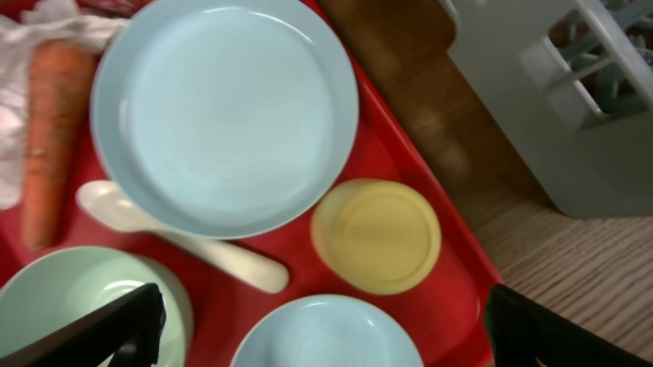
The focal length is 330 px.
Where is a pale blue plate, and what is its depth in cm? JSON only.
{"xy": [328, 330], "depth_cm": 24.0}
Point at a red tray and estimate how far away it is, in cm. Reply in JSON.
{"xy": [436, 310], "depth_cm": 24.5}
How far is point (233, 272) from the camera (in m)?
0.234
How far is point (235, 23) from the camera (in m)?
0.254
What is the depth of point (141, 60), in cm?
24.6
